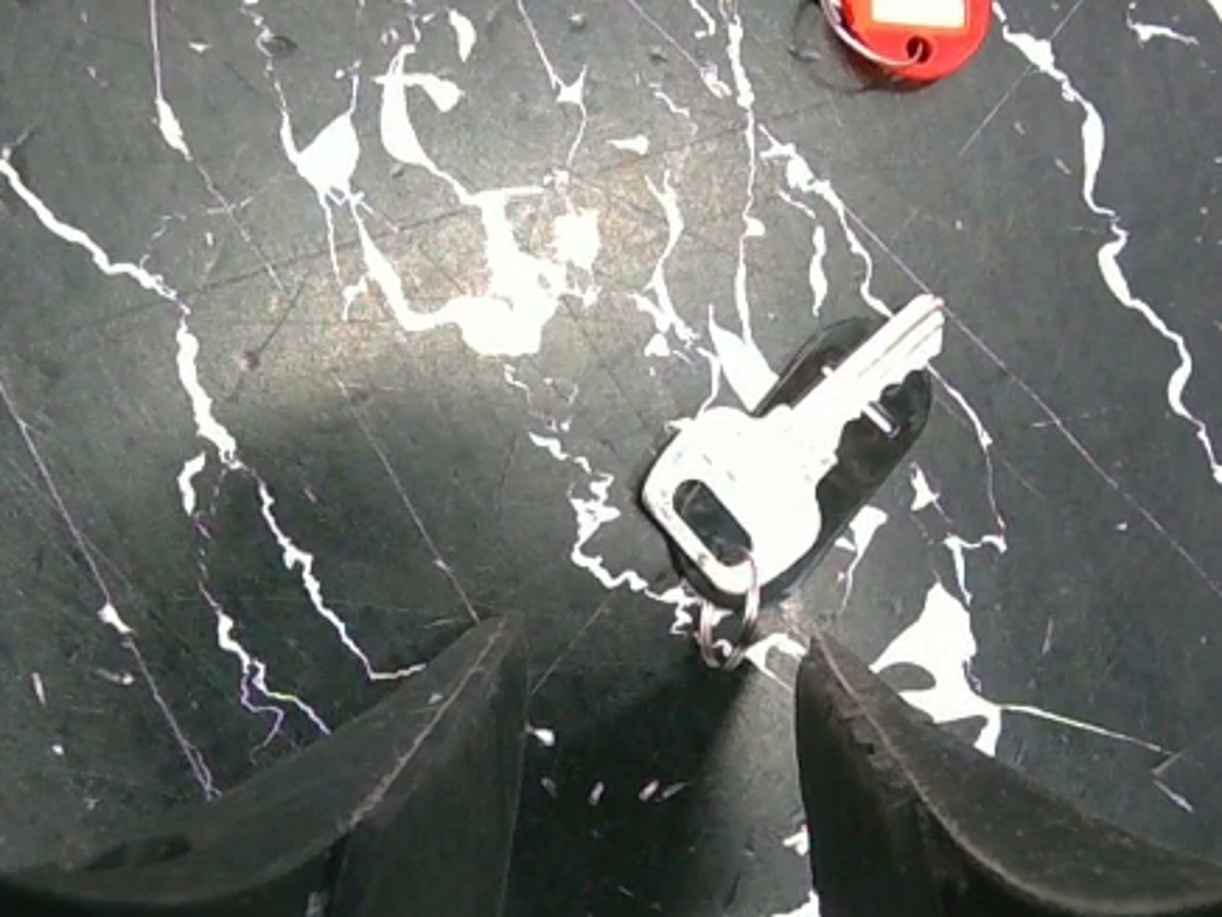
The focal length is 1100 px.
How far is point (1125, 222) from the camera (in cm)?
17.3
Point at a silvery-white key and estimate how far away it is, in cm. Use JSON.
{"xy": [760, 466], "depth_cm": 15.6}
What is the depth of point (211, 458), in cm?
14.2
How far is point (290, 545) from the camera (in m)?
0.14
